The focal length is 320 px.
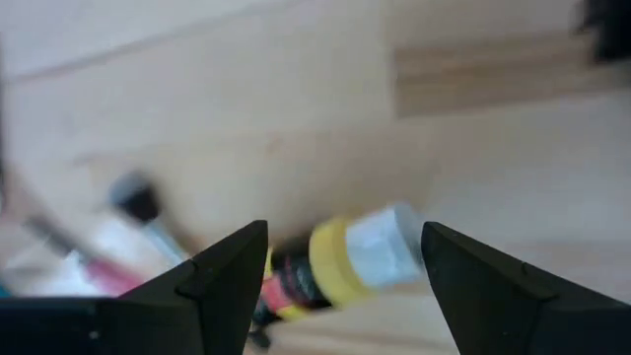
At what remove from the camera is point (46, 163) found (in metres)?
0.186

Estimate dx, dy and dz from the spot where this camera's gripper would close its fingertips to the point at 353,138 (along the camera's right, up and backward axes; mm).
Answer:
(4, 34, -13)

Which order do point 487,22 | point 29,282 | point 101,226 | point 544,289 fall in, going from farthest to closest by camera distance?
point 29,282 → point 101,226 → point 487,22 → point 544,289

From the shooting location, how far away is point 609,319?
46 mm

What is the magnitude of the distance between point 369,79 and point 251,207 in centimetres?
8.5

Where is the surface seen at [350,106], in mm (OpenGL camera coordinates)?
(12, 26, -116)

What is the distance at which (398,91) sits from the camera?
0.354 feet

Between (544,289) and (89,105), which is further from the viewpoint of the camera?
(89,105)

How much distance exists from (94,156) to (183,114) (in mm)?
71

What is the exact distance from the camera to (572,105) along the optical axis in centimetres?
9.6

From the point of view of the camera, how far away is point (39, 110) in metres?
0.163

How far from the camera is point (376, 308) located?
0.174 meters

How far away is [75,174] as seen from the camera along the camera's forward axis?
0.184 metres

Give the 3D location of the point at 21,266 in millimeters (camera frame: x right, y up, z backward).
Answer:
(-258, -76, -279)

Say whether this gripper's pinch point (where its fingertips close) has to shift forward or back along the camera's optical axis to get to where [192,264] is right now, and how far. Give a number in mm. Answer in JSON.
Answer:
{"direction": "back", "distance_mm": 38}

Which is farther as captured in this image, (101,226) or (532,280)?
(101,226)

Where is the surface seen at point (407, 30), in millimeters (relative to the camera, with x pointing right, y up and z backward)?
(28, 45, -97)

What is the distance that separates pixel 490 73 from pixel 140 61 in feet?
0.428

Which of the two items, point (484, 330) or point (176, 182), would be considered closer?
point (484, 330)

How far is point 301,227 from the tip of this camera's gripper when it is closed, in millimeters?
50

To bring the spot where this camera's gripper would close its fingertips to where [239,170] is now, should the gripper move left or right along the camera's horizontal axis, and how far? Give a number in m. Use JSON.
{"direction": "left", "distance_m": 0.046}

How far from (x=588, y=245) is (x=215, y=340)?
13.4cm

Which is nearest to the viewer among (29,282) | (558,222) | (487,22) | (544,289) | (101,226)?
(544,289)

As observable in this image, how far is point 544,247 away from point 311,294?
0.306 feet

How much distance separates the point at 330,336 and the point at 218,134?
0.144 meters

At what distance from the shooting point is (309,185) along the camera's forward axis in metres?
0.141

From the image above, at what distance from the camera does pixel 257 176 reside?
146mm
